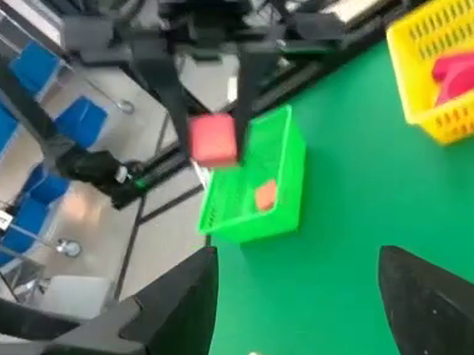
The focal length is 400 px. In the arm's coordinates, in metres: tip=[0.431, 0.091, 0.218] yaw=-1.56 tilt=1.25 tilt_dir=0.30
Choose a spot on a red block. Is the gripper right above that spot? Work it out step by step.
Red block: pixel (211, 128)
Going straight down, the gripper lands: below the image
Error right in the image ~ -0.082 m
Error up in the image ~ 0.168 m
Image right, in the arm's axes = (cos(yaw), sin(yaw)) = (cos(-1.56), sin(-1.56)) = (0.011, -1.000)
Image up, in the arm's axes = (-sin(yaw), cos(yaw)) = (1.000, 0.011)
Move = error right * image right + error up * image up = -0.082 * (0.011, -1.000) + 0.168 * (1.000, 0.011) = (0.167, 0.084) m
Goal = tip + move = (0.431, 0.091) + (0.167, 0.084) = (0.598, 0.175) m
Distance to move = sqrt(0.167**2 + 0.084**2) = 0.187 m
Lined up (within 0.02 m)? 0.187 >= 0.02, so no
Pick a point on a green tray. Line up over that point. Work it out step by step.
Green tray: pixel (233, 221)
Going straight down, the gripper lands: below the image
Error right in the image ~ -0.174 m
Error up in the image ~ 0.211 m
Image right, in the arm's axes = (cos(yaw), sin(yaw)) = (cos(-1.56), sin(-1.56)) = (0.011, -1.000)
Image up, in the arm's axes = (-sin(yaw), cos(yaw)) = (1.000, 0.011)
Move = error right * image right + error up * image up = -0.174 * (0.011, -1.000) + 0.211 * (1.000, 0.011) = (0.209, 0.176) m
Goal = tip + move = (0.431, 0.091) + (0.209, 0.176) = (0.640, 0.267) m
Distance to move = sqrt(0.209**2 + 0.176**2) = 0.273 m
Lined up already (within 0.02 m)? 0.273 >= 0.02, so no
